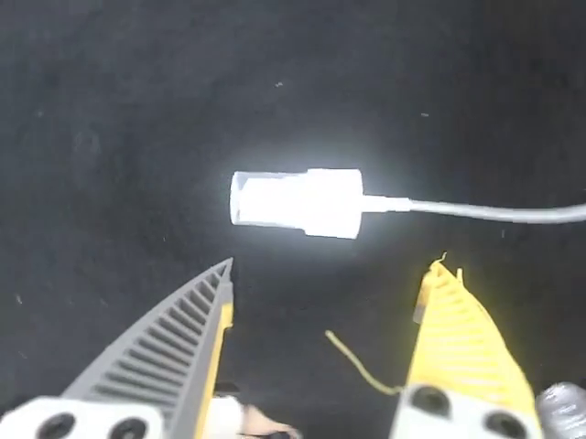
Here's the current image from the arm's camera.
State how much farther from the camera point x=373, y=221 is than point x=497, y=75.
Roughly 27mm.
depth from camera for point x=269, y=123
The depth is 136mm.
How far is point x=522, y=161 from me, looking through this camera?
Roughly 142mm from the viewpoint.
Please determine how far apart point x=386, y=101 and point x=522, y=161 are.
About 52mm apart.
Which would the camera see as farther away: point x=389, y=329 or point x=570, y=31?
That would be point x=389, y=329.
Looking at this photo, what's the depth of point x=386, y=101?
132mm.
Kindly provide the distance between point x=373, y=221 and point x=389, y=329.
They're about 57mm apart.
